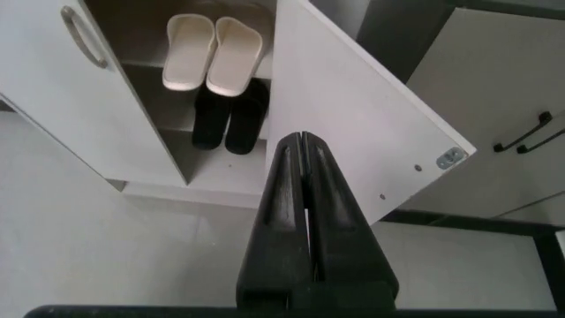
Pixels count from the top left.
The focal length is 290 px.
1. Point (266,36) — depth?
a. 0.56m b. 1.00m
a
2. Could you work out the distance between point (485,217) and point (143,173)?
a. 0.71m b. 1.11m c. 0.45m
b
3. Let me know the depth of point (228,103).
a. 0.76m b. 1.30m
a
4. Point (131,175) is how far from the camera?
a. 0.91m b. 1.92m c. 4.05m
a
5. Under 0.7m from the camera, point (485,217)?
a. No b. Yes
a
